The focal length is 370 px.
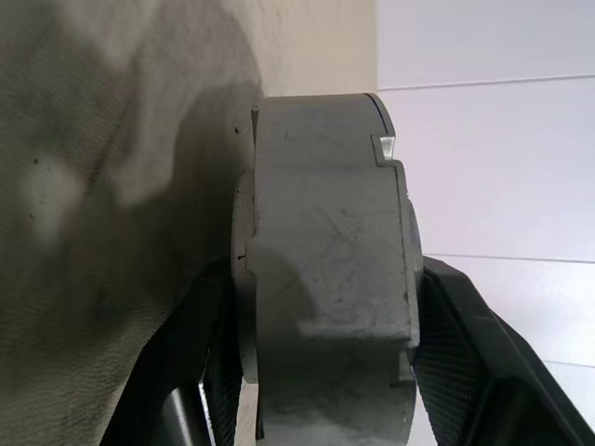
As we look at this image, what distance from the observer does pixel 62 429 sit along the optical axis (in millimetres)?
69

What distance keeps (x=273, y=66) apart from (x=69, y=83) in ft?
0.399

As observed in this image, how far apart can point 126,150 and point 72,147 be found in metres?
0.014

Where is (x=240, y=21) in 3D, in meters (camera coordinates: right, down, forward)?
(-0.024, -0.078, 0.140)

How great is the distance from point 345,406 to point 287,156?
55 mm

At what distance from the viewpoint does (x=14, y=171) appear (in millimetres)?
61

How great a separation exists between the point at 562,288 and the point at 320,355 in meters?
0.906

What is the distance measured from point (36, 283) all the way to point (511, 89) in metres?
0.747

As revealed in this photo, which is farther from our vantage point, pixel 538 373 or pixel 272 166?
pixel 272 166

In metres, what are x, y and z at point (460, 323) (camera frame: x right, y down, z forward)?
(0.029, 0.018, 0.066)

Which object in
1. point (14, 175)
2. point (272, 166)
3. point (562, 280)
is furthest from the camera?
point (562, 280)

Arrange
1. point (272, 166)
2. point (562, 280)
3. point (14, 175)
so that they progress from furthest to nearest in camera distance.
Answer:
point (562, 280) > point (272, 166) > point (14, 175)

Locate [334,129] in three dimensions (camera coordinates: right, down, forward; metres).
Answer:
(0.008, -0.024, 0.092)

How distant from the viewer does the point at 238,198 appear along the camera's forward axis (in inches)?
3.46

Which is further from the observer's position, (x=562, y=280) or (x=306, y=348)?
(x=562, y=280)

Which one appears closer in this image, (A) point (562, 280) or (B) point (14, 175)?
(B) point (14, 175)

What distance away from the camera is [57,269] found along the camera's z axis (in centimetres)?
6.8

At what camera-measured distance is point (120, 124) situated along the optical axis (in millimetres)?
82

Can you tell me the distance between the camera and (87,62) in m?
0.073

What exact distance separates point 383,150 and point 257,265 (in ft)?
0.137

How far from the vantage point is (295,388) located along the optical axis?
72 mm

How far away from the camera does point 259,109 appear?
0.101 m

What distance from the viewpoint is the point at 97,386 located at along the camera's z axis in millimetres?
76
